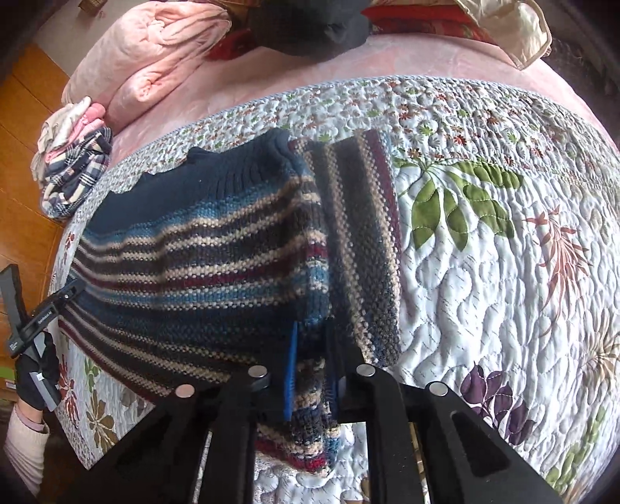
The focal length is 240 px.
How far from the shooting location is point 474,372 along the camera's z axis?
11.3cm

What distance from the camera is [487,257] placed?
0.131m

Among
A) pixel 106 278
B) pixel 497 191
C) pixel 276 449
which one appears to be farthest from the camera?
pixel 106 278

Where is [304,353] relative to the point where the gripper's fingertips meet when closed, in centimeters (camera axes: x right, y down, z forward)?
(-0.4, 1.0, -1.1)

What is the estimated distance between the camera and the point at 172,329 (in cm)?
15.9

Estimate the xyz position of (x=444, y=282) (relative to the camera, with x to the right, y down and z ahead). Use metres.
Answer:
(0.087, 0.012, 0.137)

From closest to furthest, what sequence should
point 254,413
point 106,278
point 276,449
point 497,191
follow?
1. point 254,413
2. point 276,449
3. point 497,191
4. point 106,278

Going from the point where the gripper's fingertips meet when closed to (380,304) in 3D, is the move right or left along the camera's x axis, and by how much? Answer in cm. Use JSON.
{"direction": "right", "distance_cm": 3.7}

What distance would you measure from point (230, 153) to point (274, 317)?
0.176m

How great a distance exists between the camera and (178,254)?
6.81 inches

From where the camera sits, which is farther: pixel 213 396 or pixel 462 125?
pixel 462 125

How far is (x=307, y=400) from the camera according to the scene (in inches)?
4.15

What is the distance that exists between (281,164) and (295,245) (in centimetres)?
7.4

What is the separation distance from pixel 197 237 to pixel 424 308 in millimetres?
174

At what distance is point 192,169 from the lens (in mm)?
228

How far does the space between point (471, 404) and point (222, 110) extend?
1.557ft

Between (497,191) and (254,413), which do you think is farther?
(497,191)

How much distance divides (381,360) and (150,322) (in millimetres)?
186

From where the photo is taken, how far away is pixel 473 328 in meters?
0.122

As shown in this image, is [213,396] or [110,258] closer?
[213,396]

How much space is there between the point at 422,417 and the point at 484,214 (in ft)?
0.495

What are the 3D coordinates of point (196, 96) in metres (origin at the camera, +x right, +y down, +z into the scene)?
(-0.264, -0.387, 0.400)

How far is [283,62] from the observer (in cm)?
32.9

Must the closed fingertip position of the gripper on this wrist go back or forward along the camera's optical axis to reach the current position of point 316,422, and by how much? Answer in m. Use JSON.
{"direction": "back", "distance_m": 0.027}

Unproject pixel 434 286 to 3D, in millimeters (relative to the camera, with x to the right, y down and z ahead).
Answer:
(80, 15, 139)

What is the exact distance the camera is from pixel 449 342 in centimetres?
12.4

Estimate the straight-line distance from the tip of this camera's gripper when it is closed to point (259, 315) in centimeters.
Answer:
3.6
